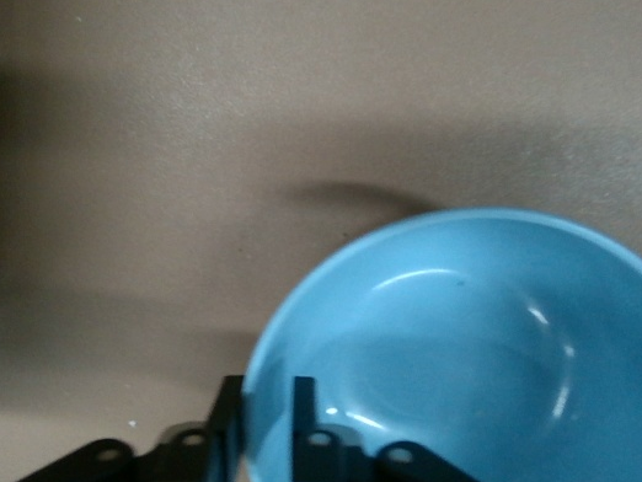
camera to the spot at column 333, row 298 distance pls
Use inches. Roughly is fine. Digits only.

6

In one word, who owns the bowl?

Unknown

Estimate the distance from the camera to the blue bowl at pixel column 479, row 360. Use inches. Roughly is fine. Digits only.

7

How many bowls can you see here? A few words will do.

Just one bowl.

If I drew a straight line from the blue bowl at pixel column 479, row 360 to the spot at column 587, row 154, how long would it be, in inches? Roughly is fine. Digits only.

3

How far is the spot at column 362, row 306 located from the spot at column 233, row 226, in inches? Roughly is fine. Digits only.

2

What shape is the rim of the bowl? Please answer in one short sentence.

The bowl's rim is round.

